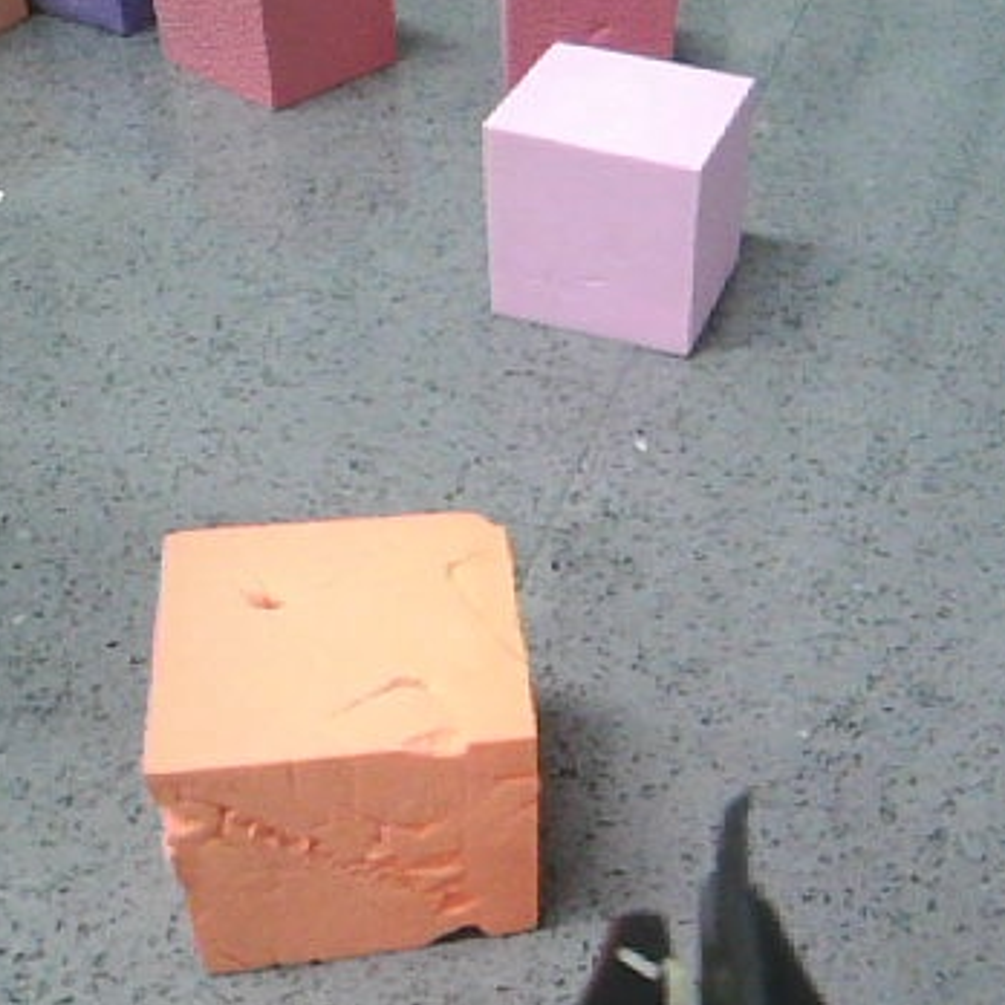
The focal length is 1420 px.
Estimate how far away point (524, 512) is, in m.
0.369
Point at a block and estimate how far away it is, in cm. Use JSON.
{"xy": [342, 717], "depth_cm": 23.8}
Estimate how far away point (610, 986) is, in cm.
9.8
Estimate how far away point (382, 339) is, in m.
0.421
